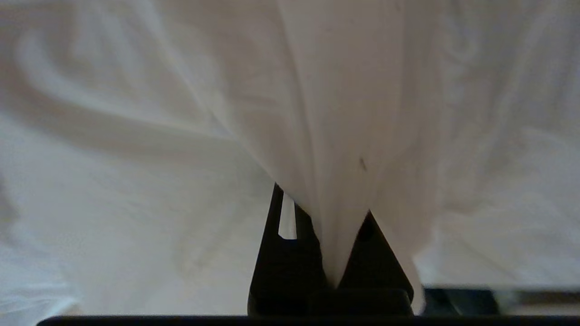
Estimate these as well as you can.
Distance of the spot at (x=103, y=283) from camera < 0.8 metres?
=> yes
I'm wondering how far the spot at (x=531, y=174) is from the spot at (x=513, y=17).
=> Estimated: 148 millimetres.
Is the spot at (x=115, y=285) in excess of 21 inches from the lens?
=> no
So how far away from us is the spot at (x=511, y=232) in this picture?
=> Somewhere near 334 millimetres.
